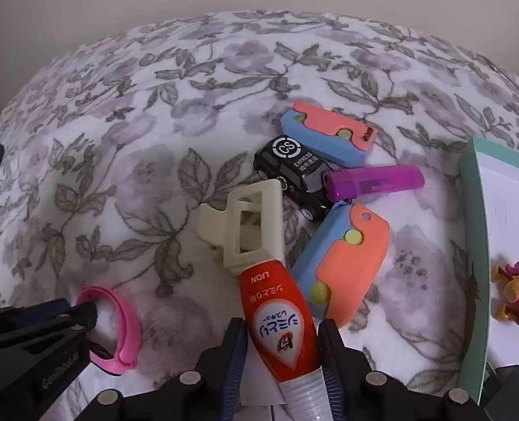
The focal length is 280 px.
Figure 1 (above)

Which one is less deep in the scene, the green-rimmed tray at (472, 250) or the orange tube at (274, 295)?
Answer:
the orange tube
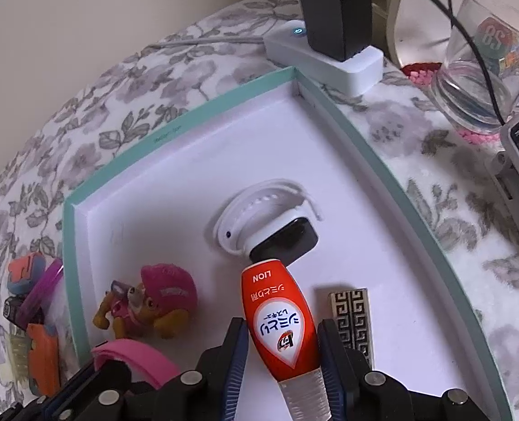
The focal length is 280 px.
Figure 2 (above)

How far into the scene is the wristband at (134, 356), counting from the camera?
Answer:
10.3cm
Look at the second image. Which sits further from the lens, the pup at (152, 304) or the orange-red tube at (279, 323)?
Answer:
the pup
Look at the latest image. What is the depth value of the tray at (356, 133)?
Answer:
16.4cm
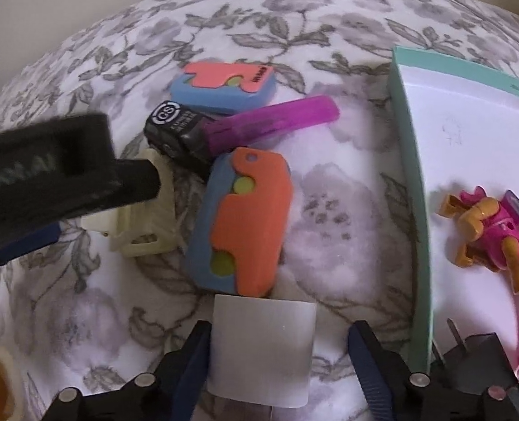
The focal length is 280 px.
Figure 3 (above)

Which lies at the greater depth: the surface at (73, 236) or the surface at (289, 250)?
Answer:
the surface at (73, 236)
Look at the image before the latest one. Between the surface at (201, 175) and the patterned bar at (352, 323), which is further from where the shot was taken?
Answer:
the surface at (201, 175)
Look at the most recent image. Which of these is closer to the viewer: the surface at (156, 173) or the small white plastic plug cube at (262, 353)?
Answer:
the small white plastic plug cube at (262, 353)
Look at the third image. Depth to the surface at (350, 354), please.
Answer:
10.4cm
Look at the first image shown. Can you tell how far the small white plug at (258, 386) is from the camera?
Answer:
10.5cm
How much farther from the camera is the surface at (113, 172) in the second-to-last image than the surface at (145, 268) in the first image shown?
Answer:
4.0cm
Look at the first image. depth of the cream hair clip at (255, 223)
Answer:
15.6cm
